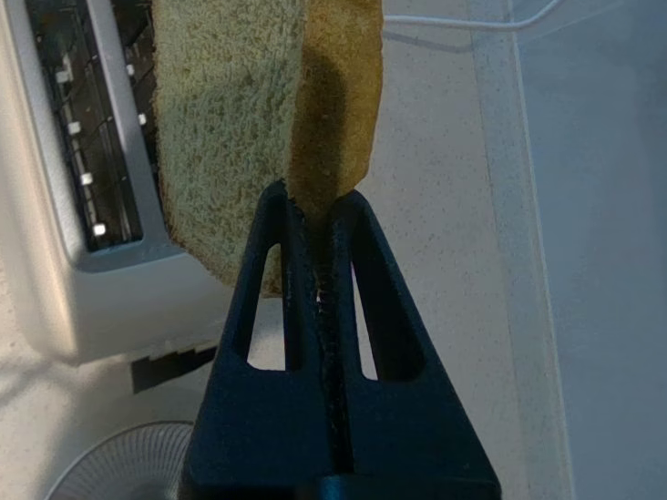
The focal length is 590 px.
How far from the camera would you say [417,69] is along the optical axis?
0.61m

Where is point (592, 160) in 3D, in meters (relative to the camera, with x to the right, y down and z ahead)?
(0.246, -0.087, 0.601)

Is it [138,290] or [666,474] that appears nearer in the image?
[138,290]

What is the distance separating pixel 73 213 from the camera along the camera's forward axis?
26.2 centimetres

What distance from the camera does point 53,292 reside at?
0.26 metres

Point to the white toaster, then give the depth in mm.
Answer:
(60,171), 260 mm

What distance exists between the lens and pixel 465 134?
2.130 feet

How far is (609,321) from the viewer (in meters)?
0.61

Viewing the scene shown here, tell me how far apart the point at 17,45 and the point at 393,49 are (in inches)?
16.36

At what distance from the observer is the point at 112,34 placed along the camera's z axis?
27.6cm

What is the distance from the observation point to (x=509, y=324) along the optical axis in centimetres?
67.8

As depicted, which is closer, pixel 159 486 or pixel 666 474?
pixel 159 486

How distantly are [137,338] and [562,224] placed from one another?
0.48m

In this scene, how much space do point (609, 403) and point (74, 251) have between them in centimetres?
55.2

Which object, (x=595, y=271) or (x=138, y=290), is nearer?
(x=138, y=290)

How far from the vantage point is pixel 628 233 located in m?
0.58

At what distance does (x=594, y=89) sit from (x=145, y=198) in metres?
0.48

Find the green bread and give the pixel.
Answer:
(242, 80)

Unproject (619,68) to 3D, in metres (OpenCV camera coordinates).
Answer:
(0.260, -0.168, 0.573)
